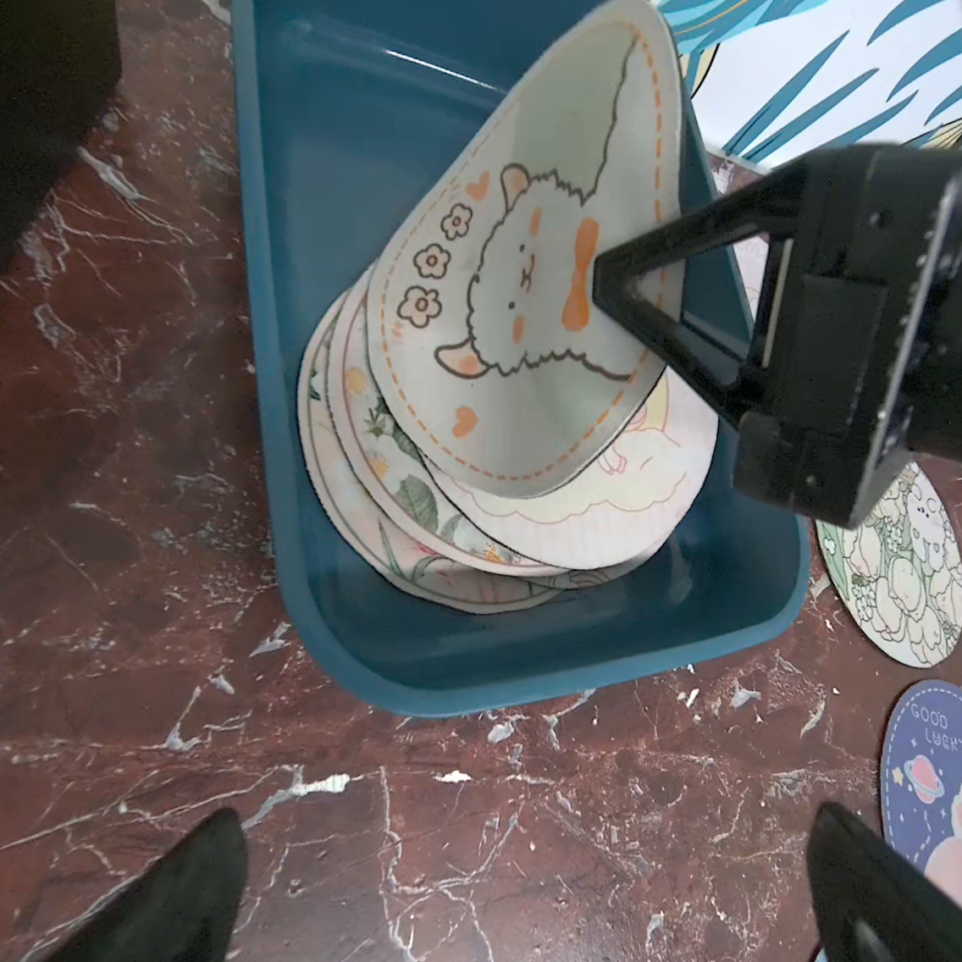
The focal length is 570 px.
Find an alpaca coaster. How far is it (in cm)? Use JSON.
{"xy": [513, 378], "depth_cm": 24.3}
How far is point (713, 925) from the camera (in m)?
0.286
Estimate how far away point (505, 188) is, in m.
0.236
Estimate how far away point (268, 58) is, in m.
0.282
